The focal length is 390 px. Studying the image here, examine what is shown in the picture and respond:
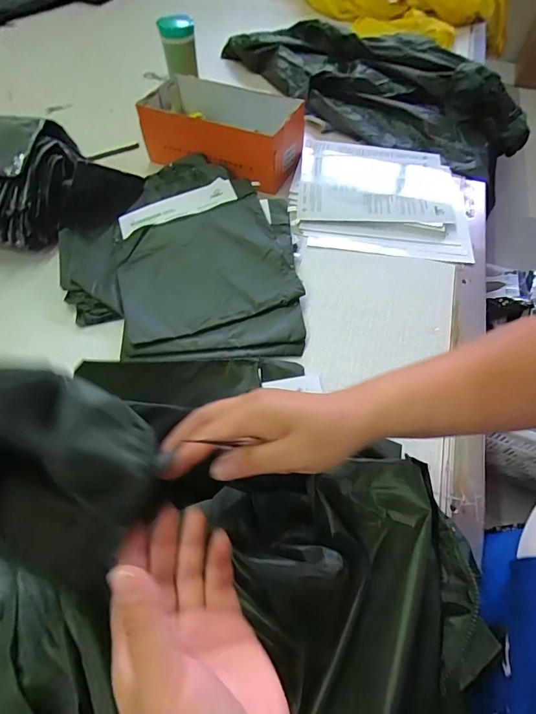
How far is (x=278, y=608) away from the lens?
0.33m

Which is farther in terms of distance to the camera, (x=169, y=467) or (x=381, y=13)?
(x=381, y=13)

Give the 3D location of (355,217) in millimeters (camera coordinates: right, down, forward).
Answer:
(164, -260, 726)

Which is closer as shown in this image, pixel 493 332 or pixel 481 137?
pixel 493 332

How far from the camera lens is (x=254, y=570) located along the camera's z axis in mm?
346

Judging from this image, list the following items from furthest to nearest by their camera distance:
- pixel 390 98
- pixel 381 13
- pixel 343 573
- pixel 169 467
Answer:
pixel 381 13 > pixel 390 98 > pixel 343 573 > pixel 169 467

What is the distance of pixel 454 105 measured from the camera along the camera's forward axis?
99.1 centimetres

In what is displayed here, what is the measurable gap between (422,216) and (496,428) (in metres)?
0.53

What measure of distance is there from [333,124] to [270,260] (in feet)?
1.60

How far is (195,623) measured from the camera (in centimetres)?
22.2

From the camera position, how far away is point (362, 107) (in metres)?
0.93

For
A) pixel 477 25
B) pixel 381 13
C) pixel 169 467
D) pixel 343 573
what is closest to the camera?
pixel 169 467

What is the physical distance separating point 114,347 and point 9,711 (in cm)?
40.6

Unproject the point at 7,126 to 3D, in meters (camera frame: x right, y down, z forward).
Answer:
(-0.422, -0.374, 0.630)

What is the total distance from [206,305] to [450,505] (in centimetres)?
41.8

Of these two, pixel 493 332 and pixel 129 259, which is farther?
pixel 129 259

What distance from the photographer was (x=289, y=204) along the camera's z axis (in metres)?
0.71

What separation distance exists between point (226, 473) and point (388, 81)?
110.4 centimetres

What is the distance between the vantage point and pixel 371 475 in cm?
35.3

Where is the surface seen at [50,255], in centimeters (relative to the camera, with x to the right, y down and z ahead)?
(-38.0, -17.7, 67.9)

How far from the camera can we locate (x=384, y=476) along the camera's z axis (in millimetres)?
350

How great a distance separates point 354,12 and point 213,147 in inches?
37.66

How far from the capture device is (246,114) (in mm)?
830
